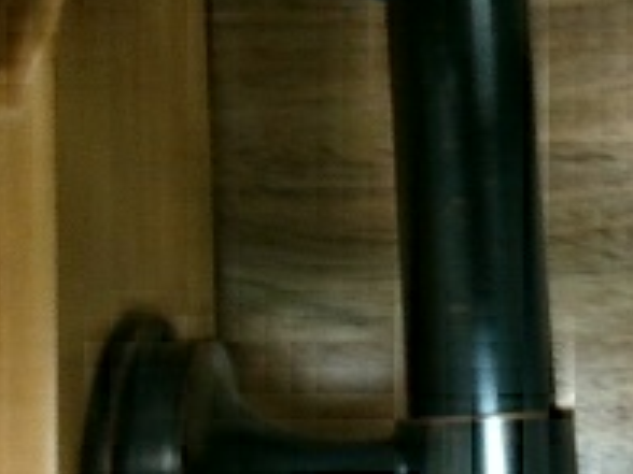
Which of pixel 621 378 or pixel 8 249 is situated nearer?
pixel 8 249

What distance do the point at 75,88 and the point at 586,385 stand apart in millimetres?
125

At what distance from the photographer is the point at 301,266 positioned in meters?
0.213

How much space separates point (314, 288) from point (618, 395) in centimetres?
6.8

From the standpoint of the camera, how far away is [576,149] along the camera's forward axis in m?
0.211

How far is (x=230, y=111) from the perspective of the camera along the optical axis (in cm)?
21.9

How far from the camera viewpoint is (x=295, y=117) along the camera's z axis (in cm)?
21.8

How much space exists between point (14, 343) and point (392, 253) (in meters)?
0.107

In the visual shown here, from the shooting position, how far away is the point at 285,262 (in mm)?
213

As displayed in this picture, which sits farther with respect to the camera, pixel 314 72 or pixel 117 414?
pixel 314 72

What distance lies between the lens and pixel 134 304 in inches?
5.76

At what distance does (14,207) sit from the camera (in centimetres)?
11.7

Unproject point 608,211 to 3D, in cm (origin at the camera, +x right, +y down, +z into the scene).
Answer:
(6.3, -0.6, 20.8)

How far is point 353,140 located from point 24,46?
0.348ft

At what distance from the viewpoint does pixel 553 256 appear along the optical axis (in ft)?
0.682

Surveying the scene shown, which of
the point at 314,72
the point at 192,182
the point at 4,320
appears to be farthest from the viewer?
the point at 314,72

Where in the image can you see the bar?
(473, 201)

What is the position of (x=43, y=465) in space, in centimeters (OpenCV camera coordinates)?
(-3.0, 2.5, 11.6)
